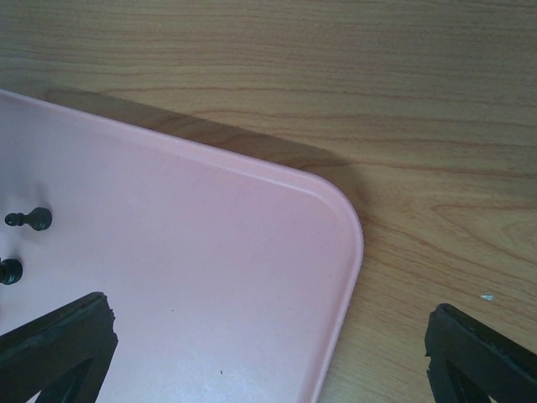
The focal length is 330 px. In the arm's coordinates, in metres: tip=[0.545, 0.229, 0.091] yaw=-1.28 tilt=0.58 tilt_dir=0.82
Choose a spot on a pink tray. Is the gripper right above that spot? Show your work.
Pink tray: at (222, 255)
Where the gripper would land: (319, 275)
Offset right in the image ≈ -0.053 m
Offset up in the image ≈ 0.008 m
Image right, in the arm's axes = (cos(yaw), sin(yaw)) = (cos(-1.28), sin(-1.28)) = (0.287, -0.958)
Image up, in the arm's axes = (-sin(yaw), cos(yaw)) = (0.958, 0.287)
Move = offset right * image right + offset up * image up = -0.053 * (0.287, -0.958) + 0.008 * (0.958, 0.287) = (-0.008, 0.053) m
Goal = tip + move = (0.545, 0.229) + (-0.008, 0.053) = (0.537, 0.282) m
Distance to move = sqrt((-0.008)^2 + 0.053^2) = 0.054 m
Lined up (within 0.02 m)? 0.054 >= 0.02, so no
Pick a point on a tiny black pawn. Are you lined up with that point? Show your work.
Tiny black pawn: at (39, 218)
Where the gripper would land: (319, 275)
Offset right in the image ≈ -0.182 m
Offset up in the image ≈ 0.026 m
Image right, in the arm's axes = (cos(yaw), sin(yaw)) = (cos(-1.28), sin(-1.28)) = (0.287, -0.958)
Image up, in the arm's axes = (-sin(yaw), cos(yaw)) = (0.958, 0.287)
Move = offset right * image right + offset up * image up = -0.182 * (0.287, -0.958) + 0.026 * (0.958, 0.287) = (-0.027, 0.182) m
Goal = tip + move = (0.545, 0.229) + (-0.027, 0.182) = (0.518, 0.411) m
Distance to move = sqrt((-0.027)^2 + 0.182^2) = 0.184 m
Lined up (within 0.02 m)? 0.184 >= 0.02, so no
